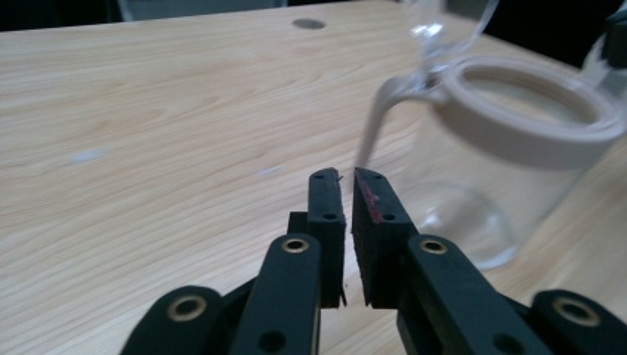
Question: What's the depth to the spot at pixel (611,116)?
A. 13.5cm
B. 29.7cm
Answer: A

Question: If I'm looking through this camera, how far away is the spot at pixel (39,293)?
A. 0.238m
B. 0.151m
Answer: B

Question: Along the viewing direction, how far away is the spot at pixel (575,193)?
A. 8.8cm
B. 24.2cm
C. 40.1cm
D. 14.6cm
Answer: B

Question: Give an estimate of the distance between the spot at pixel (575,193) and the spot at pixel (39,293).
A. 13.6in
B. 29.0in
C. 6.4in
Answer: A

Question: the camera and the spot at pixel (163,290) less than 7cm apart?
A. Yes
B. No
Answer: B

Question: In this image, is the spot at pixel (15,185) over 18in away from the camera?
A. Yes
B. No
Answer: B

